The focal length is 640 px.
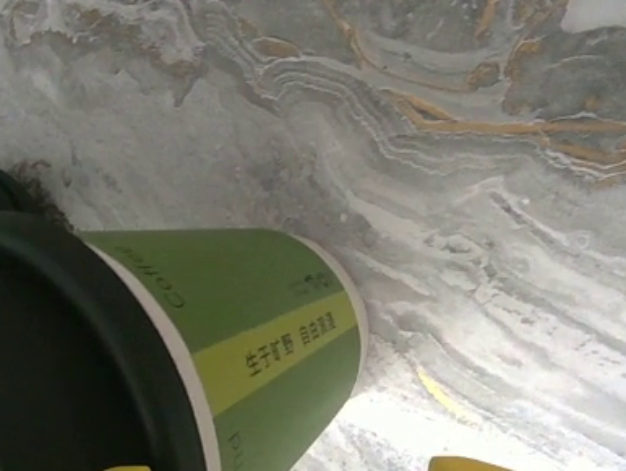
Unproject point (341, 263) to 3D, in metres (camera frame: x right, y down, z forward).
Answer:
(0.009, 0.009, 0.198)

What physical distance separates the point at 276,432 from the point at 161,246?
0.141ft

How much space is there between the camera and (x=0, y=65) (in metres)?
0.260

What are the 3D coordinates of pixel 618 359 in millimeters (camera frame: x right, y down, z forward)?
(78, 32, 165)

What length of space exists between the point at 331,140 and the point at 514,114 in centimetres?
5.4

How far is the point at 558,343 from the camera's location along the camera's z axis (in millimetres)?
171

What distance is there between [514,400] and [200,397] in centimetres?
11.1

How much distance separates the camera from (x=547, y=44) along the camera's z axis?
16.5cm

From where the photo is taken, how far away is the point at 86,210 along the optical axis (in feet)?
0.807

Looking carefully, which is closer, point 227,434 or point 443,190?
point 227,434

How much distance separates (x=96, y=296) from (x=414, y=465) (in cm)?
13.5

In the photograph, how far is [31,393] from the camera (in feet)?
0.274

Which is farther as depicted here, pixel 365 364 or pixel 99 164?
pixel 99 164

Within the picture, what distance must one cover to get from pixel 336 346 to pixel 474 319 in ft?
0.145

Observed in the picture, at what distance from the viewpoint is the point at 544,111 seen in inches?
6.57

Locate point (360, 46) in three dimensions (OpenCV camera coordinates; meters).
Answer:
(0.014, -0.055, 0.187)

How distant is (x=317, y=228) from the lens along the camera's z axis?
0.656 feet

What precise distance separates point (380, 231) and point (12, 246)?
4.61 inches

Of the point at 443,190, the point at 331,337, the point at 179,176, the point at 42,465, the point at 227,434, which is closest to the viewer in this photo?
the point at 42,465

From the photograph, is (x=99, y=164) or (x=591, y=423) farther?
(x=99, y=164)

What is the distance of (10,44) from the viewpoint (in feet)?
0.837

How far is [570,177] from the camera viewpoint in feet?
0.543

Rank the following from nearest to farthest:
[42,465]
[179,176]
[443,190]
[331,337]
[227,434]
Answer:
[42,465] → [227,434] → [331,337] → [443,190] → [179,176]
